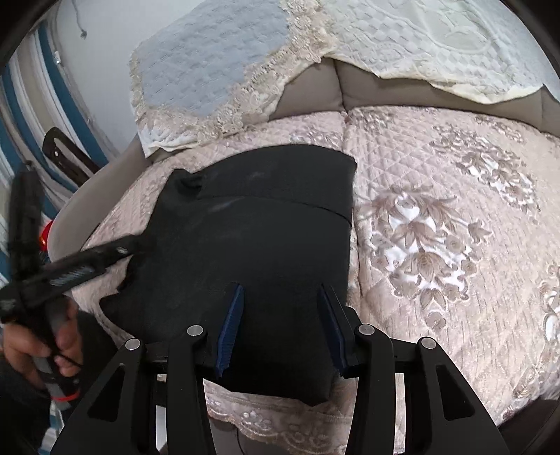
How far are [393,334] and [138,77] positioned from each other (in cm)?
97.1

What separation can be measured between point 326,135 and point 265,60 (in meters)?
0.265

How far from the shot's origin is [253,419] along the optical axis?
0.128m

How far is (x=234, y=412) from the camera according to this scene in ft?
0.446

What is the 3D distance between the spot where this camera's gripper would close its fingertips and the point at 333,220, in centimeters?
8.9

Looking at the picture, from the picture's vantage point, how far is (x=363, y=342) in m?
0.069

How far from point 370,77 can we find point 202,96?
1.480 ft

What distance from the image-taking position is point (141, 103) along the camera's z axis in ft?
1.851

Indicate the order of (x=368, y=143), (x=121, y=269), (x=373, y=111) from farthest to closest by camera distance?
(x=373, y=111), (x=368, y=143), (x=121, y=269)

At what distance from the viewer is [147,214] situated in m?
0.382

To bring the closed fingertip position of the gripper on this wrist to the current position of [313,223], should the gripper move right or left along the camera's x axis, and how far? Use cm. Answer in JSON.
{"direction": "right", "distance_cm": 2.8}

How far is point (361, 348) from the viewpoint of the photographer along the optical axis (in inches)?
2.72

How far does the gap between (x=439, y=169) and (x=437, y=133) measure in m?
0.133

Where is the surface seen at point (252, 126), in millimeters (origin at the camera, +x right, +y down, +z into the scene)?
(-70, -294, 527)

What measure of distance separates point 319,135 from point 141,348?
0.434 meters

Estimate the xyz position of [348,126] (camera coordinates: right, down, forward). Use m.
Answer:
(0.148, -0.231, 0.398)

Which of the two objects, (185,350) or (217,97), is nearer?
(185,350)

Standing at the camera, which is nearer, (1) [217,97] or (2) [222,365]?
(2) [222,365]

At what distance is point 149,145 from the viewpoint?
633mm

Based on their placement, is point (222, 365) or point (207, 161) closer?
point (222, 365)

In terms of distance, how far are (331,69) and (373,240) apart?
19.09 inches

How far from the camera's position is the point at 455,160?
0.222 metres

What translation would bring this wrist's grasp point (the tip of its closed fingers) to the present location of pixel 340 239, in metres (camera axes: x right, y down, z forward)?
(0.051, -0.033, 0.046)

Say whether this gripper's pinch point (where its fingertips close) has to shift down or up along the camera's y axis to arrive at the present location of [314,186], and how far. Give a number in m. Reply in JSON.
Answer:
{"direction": "up", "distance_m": 0.085}

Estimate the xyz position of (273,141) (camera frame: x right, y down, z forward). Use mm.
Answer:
(-10, -197, 423)

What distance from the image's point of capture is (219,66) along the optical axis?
0.434 m

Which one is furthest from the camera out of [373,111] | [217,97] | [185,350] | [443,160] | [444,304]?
[217,97]
